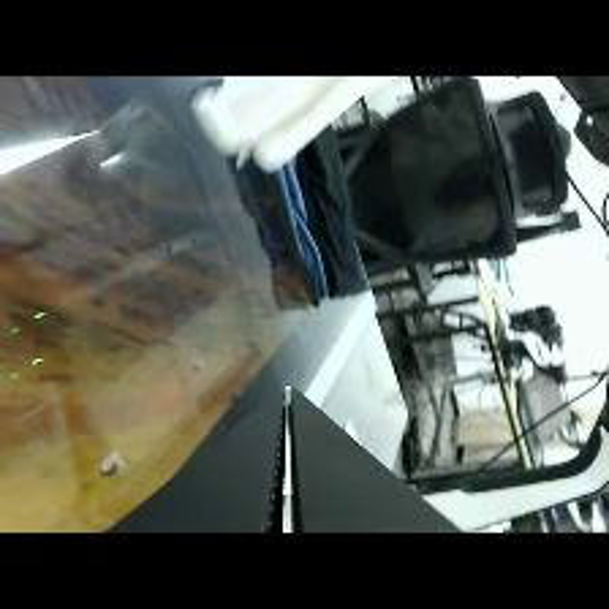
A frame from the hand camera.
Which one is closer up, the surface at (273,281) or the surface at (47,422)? Going with the surface at (47,422).
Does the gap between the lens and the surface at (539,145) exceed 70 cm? Yes
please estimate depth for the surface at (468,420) Its depth is about 446.0 cm.
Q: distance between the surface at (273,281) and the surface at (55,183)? Around 39.4 cm.
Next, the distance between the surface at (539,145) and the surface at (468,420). About 306.7 cm apart.
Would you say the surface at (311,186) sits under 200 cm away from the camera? Yes
